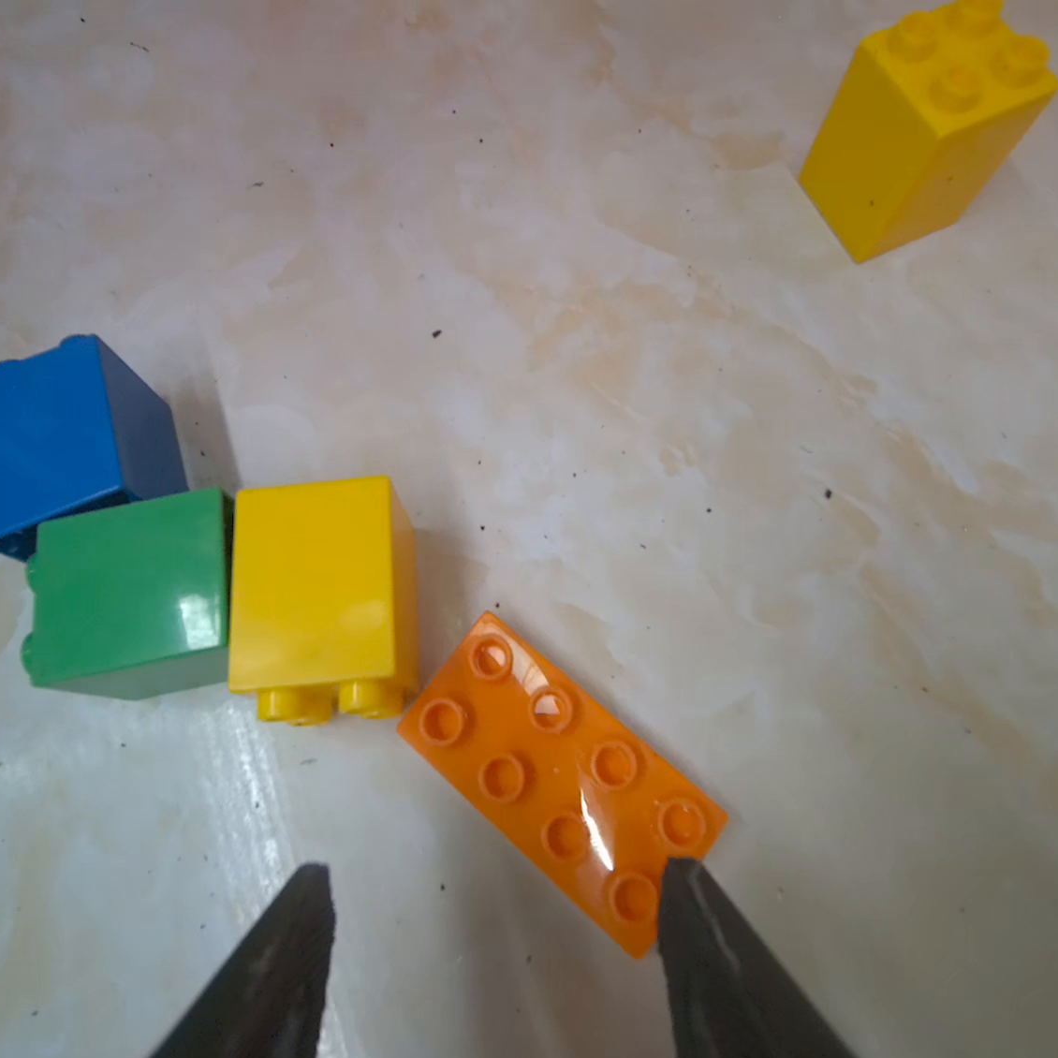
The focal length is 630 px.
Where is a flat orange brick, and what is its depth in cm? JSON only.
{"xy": [560, 783], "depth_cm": 13.0}
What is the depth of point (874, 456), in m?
0.157
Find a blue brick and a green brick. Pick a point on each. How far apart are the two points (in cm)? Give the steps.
Blue brick: pixel (62, 438), depth ≈ 13.6 cm
Green brick: pixel (125, 594), depth ≈ 12.4 cm
Gap in the image plane ≈ 3.7 cm
Depth gap = 13.6 - 12.4 = 1.2 cm
Straight-line distance = √(gap in the image plane² + depth gap²) = √(3.7² + 1.2²) = 3.9 cm
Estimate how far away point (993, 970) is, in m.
0.124
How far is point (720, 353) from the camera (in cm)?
16.8
